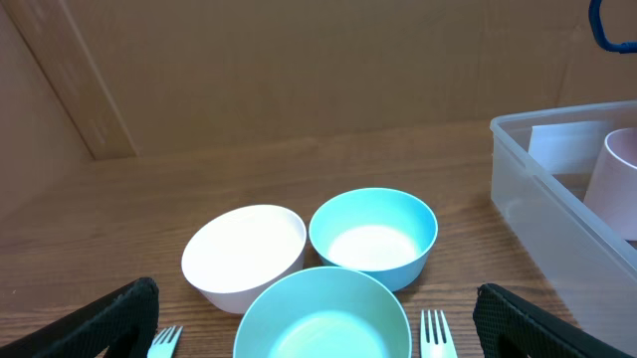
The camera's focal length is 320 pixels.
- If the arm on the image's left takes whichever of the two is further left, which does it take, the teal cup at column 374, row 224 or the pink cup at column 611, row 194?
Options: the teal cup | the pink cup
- the teal cup
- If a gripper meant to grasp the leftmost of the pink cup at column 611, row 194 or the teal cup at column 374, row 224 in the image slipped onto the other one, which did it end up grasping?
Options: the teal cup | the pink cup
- the pink cup
